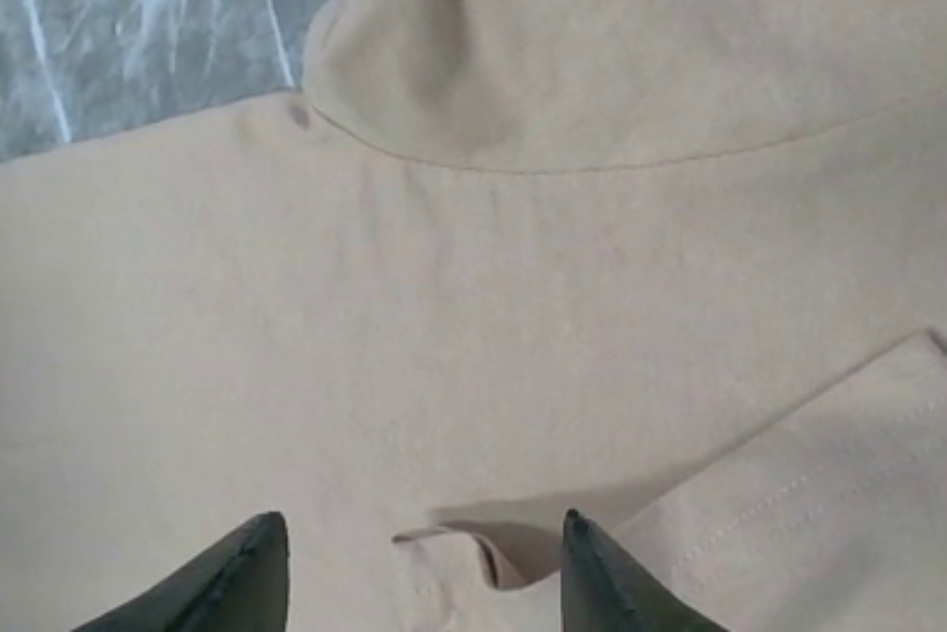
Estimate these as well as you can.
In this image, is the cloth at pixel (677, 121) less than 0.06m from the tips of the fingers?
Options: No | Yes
No
